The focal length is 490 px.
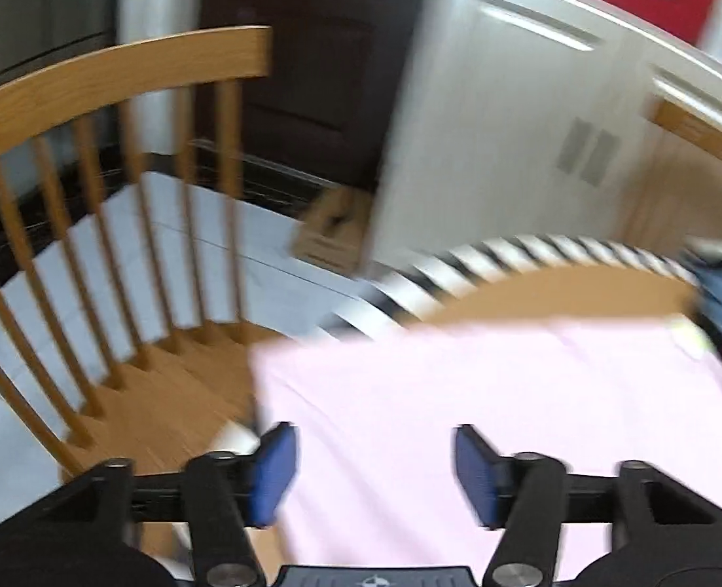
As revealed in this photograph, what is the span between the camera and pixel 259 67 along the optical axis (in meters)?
0.511

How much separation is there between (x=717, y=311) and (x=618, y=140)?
739mm

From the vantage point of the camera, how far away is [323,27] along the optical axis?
156.1cm

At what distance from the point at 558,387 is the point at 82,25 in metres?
1.944

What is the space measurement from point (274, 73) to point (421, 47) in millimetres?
886

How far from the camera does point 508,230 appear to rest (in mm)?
1253

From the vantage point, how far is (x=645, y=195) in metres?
0.944

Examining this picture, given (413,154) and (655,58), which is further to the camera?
(413,154)

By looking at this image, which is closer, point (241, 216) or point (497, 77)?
point (497, 77)

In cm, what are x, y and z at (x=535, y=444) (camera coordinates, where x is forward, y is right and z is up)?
(30.8, 11.9, -10.2)

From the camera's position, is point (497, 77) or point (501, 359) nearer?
point (501, 359)

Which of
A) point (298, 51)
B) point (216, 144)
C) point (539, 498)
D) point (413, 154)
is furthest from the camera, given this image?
point (216, 144)

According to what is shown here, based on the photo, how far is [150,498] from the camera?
0.085m

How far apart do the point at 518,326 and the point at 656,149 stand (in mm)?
778

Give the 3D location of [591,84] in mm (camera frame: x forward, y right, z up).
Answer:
(942, 510, 473)

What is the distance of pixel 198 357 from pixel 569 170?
0.925 meters

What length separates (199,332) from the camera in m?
0.711

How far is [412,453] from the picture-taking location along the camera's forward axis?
28.8 centimetres

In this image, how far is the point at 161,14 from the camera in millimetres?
1505

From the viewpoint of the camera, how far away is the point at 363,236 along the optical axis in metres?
1.526

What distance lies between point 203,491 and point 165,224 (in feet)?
5.554

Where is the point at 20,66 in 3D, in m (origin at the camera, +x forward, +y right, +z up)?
(1.261, -1.181, 0.798)

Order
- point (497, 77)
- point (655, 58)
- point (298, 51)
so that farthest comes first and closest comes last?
point (298, 51) > point (497, 77) > point (655, 58)
